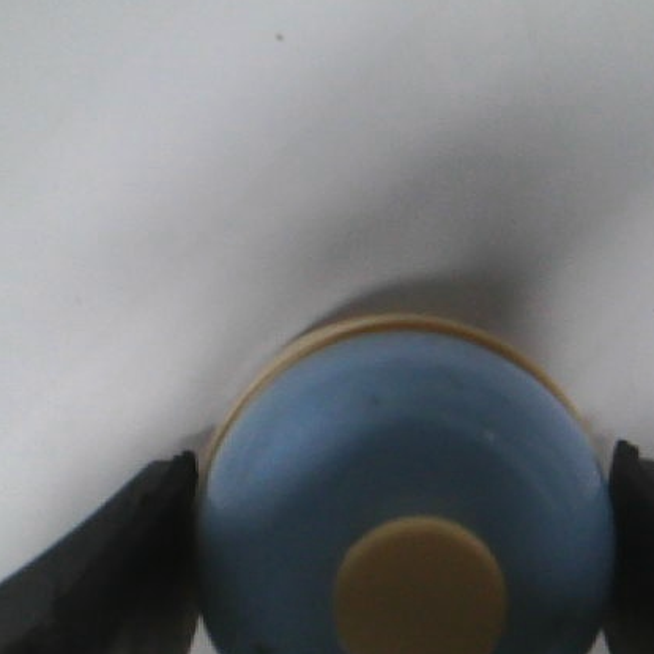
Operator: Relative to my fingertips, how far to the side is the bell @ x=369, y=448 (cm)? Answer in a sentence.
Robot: Relative to the jaws, the side-to-side position of the bell @ x=369, y=448 is 0.3 centimetres to the left.
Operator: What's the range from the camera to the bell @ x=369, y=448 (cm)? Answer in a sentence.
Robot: Seen from the camera, the bell @ x=369, y=448 lies at a depth of 8.8 centimetres.
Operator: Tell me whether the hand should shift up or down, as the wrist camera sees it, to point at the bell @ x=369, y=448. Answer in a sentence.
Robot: In image space, the end effector points at the bell @ x=369, y=448 after moving up.
